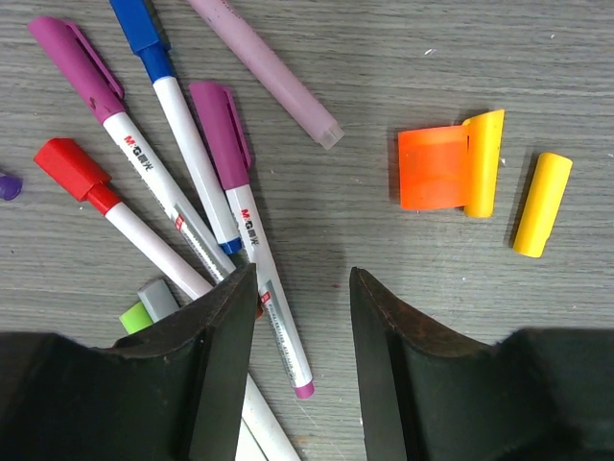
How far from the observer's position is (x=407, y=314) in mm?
95

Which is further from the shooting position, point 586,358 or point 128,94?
point 128,94

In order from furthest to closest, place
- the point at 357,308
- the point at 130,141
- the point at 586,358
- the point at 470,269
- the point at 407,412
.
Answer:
the point at 470,269 → the point at 130,141 → the point at 357,308 → the point at 407,412 → the point at 586,358

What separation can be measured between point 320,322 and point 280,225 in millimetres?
49

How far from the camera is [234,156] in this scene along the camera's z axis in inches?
5.76

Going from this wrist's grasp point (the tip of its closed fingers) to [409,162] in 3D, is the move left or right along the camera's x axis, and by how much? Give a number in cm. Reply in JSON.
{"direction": "right", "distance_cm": 4.2}

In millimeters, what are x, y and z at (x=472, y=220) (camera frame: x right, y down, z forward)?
(71, -5, 161)

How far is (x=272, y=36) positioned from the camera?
0.477 ft

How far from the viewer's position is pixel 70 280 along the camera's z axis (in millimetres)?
168

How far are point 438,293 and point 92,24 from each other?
0.591 ft

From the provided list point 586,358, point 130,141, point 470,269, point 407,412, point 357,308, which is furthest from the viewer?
point 470,269

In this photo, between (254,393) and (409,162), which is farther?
(254,393)

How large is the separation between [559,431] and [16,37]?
0.20 m

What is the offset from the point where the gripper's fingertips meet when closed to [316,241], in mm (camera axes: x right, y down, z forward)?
(6, -13, 14)

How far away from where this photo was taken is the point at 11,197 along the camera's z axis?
15.5cm

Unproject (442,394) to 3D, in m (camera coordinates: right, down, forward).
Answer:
(0.019, 0.022, 0.052)

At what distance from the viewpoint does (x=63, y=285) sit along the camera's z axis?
168 mm

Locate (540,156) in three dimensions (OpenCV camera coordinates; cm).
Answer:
(9.4, -3.0, 14.9)

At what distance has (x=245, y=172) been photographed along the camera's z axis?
0.15 metres

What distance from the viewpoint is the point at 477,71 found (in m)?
0.15

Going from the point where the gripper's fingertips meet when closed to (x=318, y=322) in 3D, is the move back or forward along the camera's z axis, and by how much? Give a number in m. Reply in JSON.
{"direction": "forward", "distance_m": 0.022}

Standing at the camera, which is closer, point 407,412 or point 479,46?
point 407,412

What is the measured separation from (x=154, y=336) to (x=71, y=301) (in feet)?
0.39

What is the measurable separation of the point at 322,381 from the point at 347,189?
9.2cm

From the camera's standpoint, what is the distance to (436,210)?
16.0 centimetres

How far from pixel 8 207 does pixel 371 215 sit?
0.515 ft

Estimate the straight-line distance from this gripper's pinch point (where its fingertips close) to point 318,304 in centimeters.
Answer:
2.7
